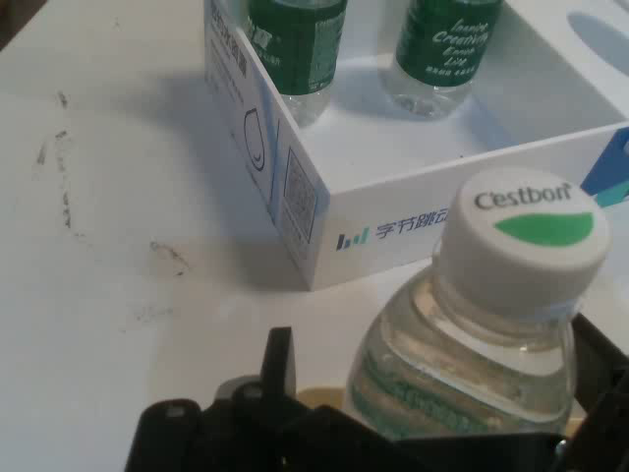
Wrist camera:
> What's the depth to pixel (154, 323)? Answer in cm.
30.4 cm
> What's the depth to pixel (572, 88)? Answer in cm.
37.3 cm
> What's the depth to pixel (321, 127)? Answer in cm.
41.9 cm
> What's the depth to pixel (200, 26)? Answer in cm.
47.6 cm
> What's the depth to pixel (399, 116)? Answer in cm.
43.8 cm
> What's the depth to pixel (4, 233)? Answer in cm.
32.5 cm
